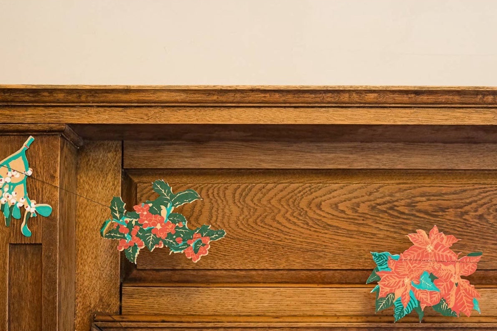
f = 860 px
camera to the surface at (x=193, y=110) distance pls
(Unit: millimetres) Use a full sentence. The camera sees the surface at (x=193, y=110) at a depth of 1250 mm.
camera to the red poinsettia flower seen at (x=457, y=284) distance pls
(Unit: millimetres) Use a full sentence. The camera sees the red poinsettia flower seen at (x=457, y=284) at a depth of 1302 mm.
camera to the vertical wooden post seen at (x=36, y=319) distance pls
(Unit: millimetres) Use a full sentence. The camera sees the vertical wooden post seen at (x=36, y=319) at a depth of 1256 mm.
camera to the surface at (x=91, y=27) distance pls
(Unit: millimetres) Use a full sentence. The camera sees the surface at (x=91, y=27) at a depth of 1392 mm.
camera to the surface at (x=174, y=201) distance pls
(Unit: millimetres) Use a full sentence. The camera sees the surface at (x=174, y=201) at a depth of 1316 mm.
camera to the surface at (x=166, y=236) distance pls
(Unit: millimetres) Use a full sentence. The camera sees the surface at (x=166, y=236) at a depth of 1316 mm.
